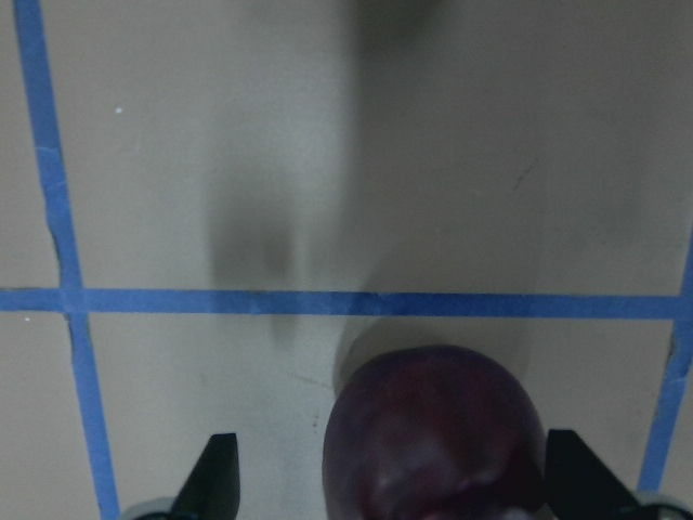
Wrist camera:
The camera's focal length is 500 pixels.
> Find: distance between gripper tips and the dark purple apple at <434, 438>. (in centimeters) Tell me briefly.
Measured from the fingertips, the dark purple apple at <434, 438> is 1.8 cm away.
